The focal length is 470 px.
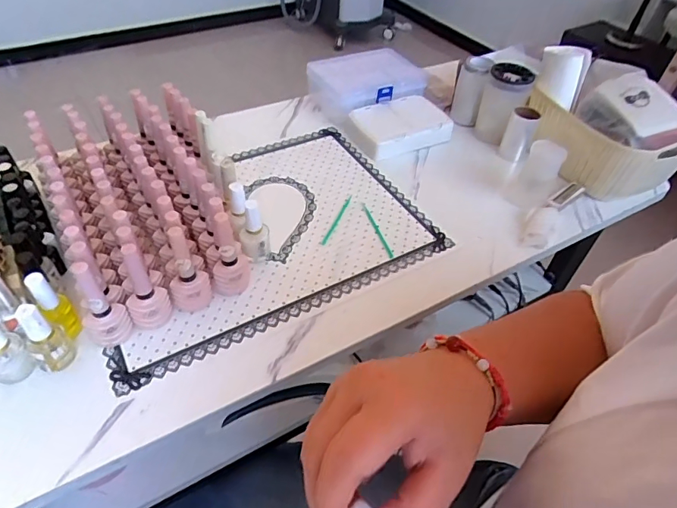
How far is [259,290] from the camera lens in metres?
0.488

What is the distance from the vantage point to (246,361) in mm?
431

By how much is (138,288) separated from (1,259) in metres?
0.137

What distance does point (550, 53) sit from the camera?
2.026 feet

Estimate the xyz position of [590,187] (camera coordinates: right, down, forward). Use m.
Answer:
(0.331, -0.087, 0.610)

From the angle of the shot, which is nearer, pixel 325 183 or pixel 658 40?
pixel 325 183

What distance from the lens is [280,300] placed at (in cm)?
48.0

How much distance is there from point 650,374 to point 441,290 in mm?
245

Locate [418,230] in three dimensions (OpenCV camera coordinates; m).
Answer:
(0.096, -0.028, 0.563)

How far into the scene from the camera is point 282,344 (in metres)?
0.446

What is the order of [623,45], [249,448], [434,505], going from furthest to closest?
[623,45] > [249,448] > [434,505]

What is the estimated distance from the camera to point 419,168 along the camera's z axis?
0.651 meters

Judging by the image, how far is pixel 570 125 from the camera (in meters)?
0.606

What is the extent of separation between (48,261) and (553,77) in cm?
64.0

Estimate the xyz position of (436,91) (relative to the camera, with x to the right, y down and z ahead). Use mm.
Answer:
(162, -269, 771)

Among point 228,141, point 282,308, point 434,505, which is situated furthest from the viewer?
point 228,141

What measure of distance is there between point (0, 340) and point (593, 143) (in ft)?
2.159

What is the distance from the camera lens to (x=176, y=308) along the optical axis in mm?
460

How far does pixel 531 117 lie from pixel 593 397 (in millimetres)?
446

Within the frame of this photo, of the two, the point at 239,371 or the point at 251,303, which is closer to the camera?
the point at 239,371

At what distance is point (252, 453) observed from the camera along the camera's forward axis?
1.816 ft

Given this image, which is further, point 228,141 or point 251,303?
point 228,141

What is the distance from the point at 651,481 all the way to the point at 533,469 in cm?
8.8
